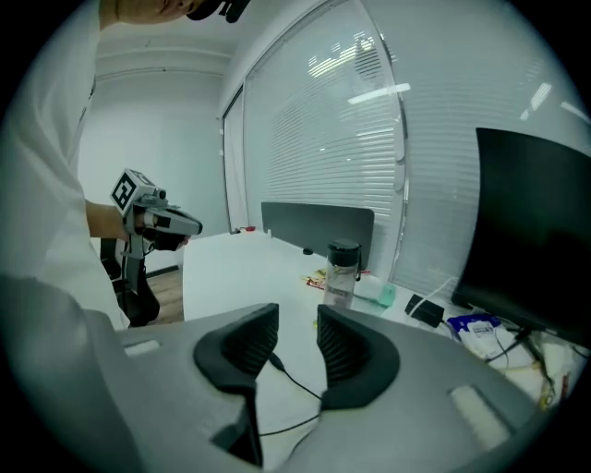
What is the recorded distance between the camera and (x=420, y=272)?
0.375 m

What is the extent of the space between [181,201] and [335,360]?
236.8 cm

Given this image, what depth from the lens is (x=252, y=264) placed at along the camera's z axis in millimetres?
614

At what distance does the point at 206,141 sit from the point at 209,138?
77 mm

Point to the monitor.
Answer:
(536, 241)

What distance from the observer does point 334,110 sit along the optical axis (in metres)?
0.486

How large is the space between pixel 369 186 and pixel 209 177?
2.187 m

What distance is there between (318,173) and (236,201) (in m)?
1.396

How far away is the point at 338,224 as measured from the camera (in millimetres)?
559

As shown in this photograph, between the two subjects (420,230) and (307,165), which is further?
(307,165)

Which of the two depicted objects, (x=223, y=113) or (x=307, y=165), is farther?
(x=223, y=113)

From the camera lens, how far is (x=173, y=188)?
153.1cm

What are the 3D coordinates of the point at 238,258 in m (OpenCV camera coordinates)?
(-0.296, 0.118, 0.671)

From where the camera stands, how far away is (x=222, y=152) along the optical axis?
182.1 centimetres

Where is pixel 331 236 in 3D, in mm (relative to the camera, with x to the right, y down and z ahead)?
(153, 8, 598)

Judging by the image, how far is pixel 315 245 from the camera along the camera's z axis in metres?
0.689

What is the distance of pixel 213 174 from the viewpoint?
1829 millimetres

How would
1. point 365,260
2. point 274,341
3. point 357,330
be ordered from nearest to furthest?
point 357,330 → point 274,341 → point 365,260
